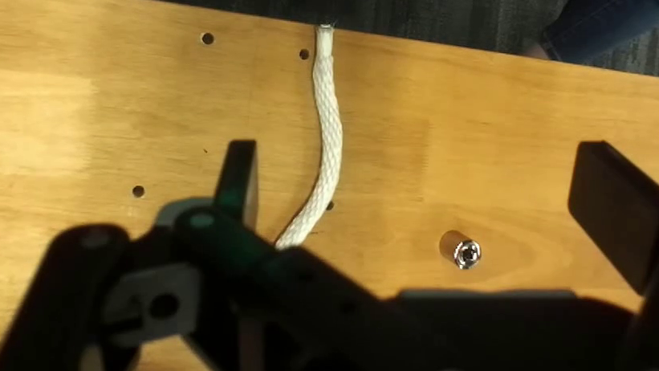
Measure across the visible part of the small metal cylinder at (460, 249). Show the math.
True size ≈ 3.6 cm
Edges: (441, 237), (477, 261)
Size in the image = √((477 − 441)² + (261 − 237)²) = 43 px
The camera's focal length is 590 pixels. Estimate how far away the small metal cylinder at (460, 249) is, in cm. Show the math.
Distance from the camera = focal length × true size ÷ size in the image = 590 × 3.6 ÷ 43 = 49.4 cm
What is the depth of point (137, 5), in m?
0.454
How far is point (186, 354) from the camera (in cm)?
48.4
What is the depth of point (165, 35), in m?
0.462
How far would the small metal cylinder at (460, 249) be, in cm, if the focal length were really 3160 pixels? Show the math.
Distance from the camera = focal length × true size ÷ size in the image = 3160 × 3.6 ÷ 43 = 264.6 cm
